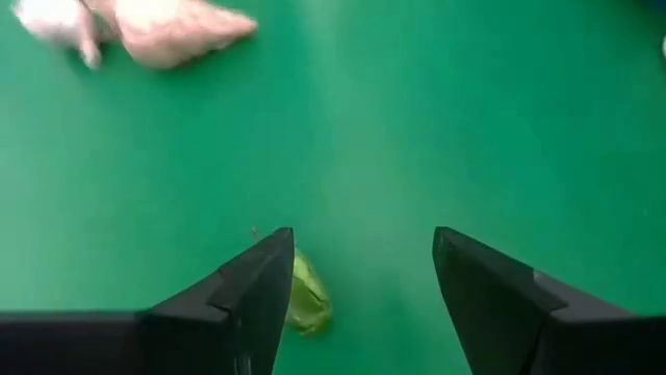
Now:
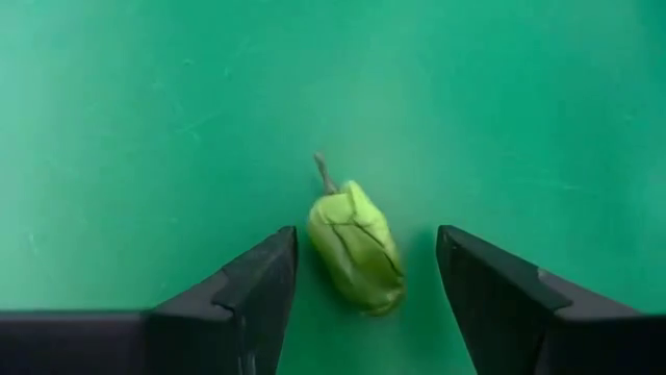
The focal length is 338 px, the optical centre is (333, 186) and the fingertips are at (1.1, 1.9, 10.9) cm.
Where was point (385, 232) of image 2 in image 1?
[305, 271]
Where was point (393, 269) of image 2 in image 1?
[315, 297]
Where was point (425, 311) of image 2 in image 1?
[352, 326]
